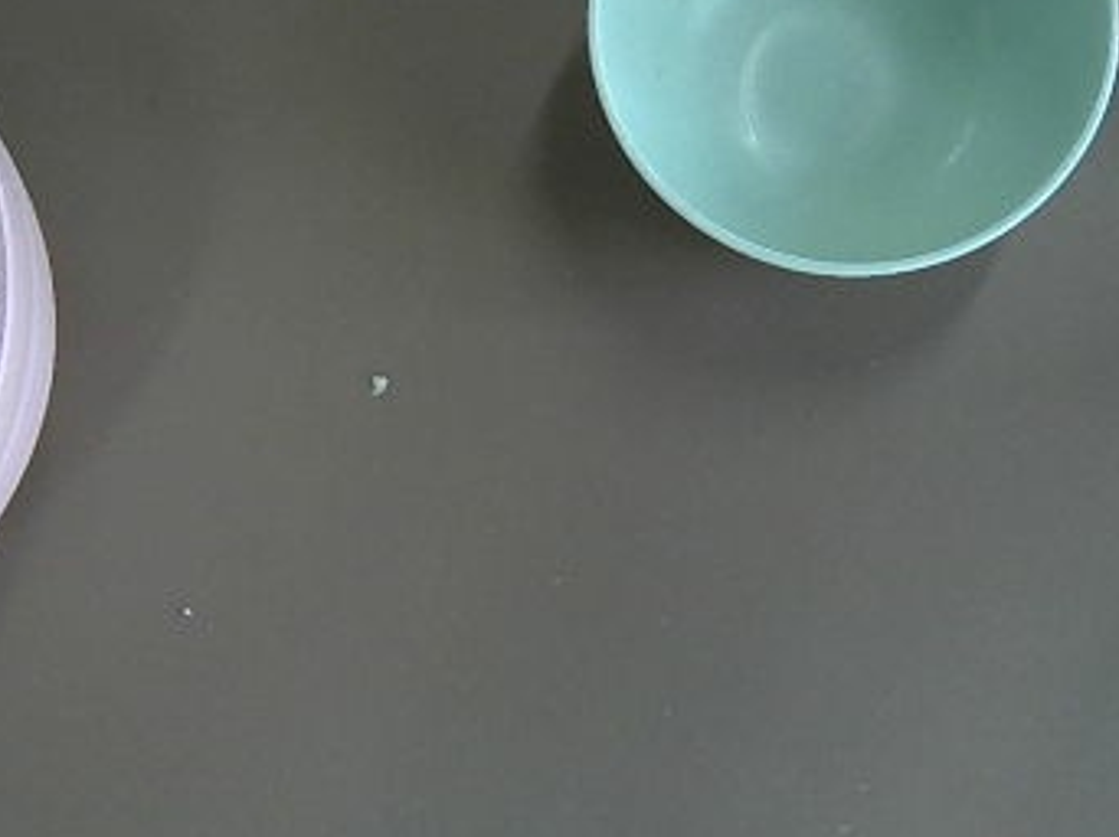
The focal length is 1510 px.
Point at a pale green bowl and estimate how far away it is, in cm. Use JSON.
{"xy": [852, 4], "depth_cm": 42.9}
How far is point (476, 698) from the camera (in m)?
0.415
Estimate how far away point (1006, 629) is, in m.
0.412
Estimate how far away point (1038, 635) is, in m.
0.411
